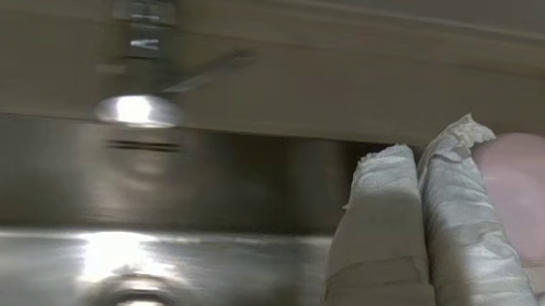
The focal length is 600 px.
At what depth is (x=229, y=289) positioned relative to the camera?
2.230 feet

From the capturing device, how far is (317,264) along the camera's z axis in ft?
2.28

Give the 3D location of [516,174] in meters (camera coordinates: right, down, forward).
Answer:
(0.218, 0.019, 0.518)

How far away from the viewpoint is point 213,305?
26.36 inches

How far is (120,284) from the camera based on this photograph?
26.26 inches

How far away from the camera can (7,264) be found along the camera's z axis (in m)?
0.67

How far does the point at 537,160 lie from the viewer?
51.5 cm

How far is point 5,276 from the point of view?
0.66m

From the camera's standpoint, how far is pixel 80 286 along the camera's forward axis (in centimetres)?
66.4

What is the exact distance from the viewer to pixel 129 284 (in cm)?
66.8
